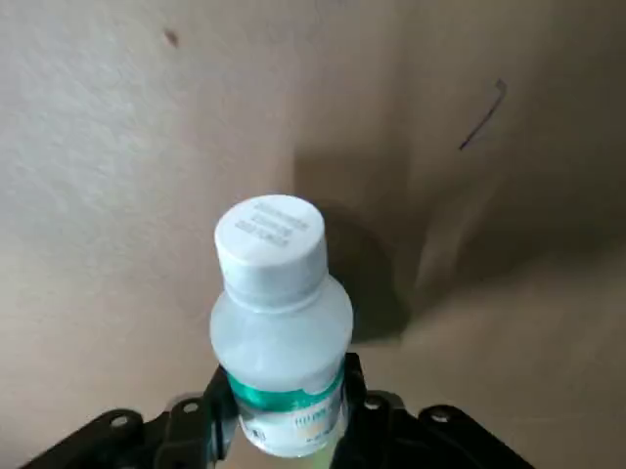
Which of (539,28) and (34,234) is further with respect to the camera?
(34,234)

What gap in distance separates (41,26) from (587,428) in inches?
11.73

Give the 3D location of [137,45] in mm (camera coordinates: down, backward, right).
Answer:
(-49, -97, -46)

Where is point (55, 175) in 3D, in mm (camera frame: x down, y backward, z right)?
(-20, -125, -86)

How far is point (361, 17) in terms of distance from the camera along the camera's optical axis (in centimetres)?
9.0

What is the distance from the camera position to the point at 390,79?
0.098 metres

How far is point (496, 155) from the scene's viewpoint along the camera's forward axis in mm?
110

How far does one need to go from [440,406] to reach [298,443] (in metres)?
0.056

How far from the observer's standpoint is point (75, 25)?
3.73 inches

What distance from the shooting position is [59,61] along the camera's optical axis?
10.1cm

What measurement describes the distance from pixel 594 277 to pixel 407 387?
0.333ft

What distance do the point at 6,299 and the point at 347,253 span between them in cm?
15.6

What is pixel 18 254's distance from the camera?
0.494ft

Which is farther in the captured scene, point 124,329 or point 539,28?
point 124,329

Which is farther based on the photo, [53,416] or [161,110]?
[53,416]

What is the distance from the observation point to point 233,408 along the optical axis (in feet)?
0.427

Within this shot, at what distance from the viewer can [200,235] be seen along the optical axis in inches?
5.41

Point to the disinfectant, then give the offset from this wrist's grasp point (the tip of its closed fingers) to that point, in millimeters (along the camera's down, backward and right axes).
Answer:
(282, 333), offset (-28, 53, 0)
